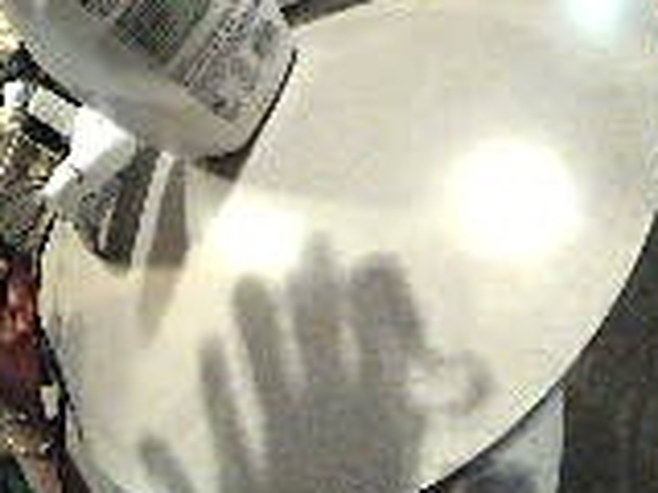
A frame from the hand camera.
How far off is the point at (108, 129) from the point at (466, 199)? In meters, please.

Roughly 0.227 meters.

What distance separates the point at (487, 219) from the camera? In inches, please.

I'd say 3.5 inches.

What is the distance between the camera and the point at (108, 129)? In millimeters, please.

It's roughly 183 millimeters from the lens.

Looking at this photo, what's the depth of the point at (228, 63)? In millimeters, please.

That's 135 millimeters.

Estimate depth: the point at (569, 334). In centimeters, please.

6.8 centimeters, roughly.

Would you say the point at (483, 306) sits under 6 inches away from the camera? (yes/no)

yes

